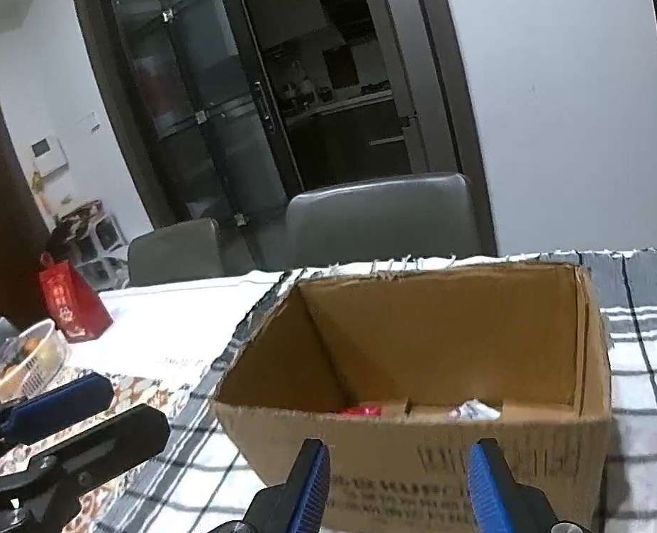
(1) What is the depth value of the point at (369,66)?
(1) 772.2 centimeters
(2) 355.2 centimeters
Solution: 2
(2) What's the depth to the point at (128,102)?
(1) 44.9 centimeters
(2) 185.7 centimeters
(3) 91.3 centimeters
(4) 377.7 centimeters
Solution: 2
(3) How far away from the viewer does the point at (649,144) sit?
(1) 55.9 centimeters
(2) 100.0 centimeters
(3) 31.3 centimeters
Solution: 2
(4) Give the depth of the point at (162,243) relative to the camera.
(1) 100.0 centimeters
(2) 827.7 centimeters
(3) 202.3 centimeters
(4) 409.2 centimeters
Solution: 1
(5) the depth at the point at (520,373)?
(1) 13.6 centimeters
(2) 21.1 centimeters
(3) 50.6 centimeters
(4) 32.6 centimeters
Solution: 4
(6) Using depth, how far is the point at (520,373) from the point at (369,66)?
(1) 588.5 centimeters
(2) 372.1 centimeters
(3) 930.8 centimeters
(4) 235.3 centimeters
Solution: 2
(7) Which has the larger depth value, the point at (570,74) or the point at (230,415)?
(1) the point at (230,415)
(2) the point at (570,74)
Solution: 2
